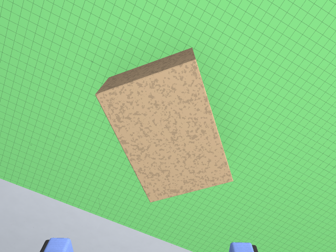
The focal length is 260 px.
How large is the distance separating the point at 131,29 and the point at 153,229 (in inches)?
10.57

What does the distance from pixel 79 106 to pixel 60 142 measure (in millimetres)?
55

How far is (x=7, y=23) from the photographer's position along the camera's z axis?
24.7cm

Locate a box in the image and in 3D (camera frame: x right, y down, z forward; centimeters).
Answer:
(166, 126), at (-0.1, 0.1, 23.3)

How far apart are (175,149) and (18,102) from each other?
18.3 centimetres

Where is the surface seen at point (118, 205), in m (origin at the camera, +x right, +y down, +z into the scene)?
(-0.066, 0.107, 0.348)

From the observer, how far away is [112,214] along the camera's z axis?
35.6 cm

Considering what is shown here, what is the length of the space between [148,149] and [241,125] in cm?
11.3

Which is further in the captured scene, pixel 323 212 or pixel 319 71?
pixel 323 212

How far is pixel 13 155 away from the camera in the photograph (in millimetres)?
316

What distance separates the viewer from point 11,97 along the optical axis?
281 millimetres

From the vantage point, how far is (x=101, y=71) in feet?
0.873

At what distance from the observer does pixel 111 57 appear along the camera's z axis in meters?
0.259

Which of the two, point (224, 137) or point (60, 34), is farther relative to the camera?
point (224, 137)

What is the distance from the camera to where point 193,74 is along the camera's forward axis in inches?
8.30

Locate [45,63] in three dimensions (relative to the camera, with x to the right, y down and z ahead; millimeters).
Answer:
(-125, -64, 263)

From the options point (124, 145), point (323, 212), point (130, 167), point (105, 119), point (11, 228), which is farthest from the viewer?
point (11, 228)

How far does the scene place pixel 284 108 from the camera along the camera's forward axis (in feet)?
0.914
